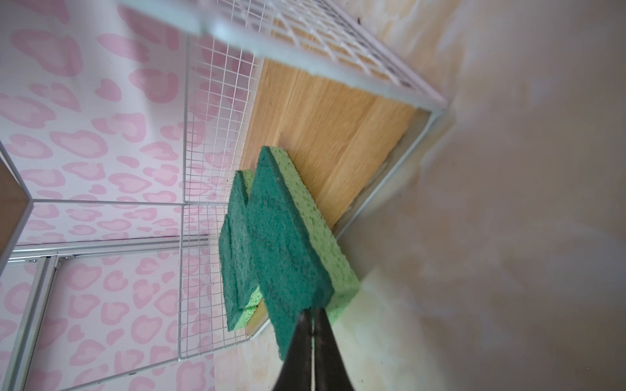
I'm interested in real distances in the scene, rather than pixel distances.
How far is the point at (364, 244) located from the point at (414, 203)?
3.6 centimeters
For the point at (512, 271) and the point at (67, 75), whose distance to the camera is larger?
The point at (67, 75) is the farther one.
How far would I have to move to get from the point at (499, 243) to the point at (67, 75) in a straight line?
Approximately 49.3 centimeters.
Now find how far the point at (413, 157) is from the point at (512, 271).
My estimate is 4.9 centimeters.
